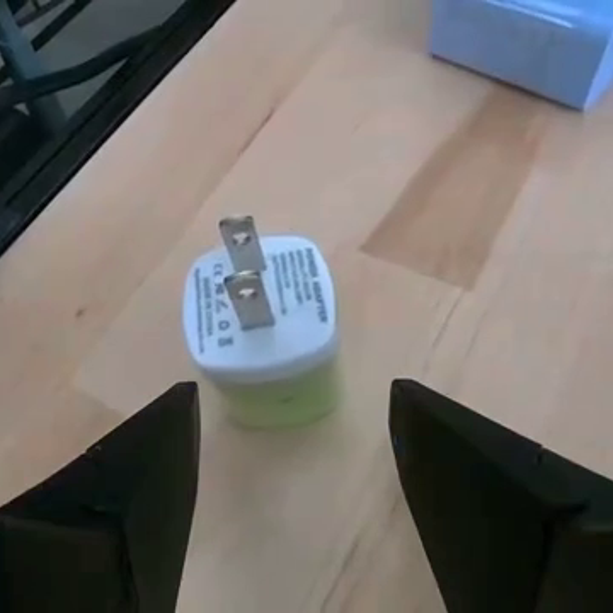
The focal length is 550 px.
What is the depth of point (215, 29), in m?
0.222
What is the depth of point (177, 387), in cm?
10.2
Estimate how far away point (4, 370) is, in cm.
15.5
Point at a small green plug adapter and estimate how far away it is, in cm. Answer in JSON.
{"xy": [264, 334], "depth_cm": 10.5}
